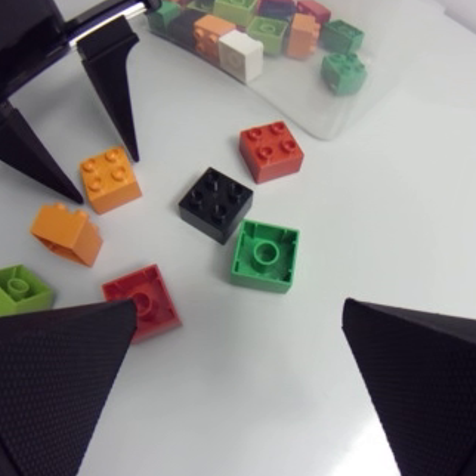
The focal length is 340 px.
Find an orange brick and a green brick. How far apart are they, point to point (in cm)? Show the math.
Orange brick: pixel (111, 185), depth: about 19.1 cm
Green brick: pixel (265, 252), depth: about 18.2 cm
Gap in the image plane: about 9.9 cm
Depth gap = 19.1 - 18.2 = 0.9 cm
Distance = sqrt(gap in the image plane^2 + depth gap^2) = sqrt(9.9^2 + 0.9^2) = 9.9 cm
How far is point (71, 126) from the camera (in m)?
0.235
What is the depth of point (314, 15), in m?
0.157
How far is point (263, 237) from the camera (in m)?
0.188
